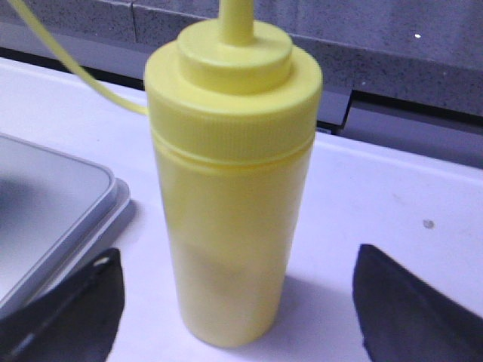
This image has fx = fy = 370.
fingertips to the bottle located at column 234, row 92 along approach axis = 17 millimeters.
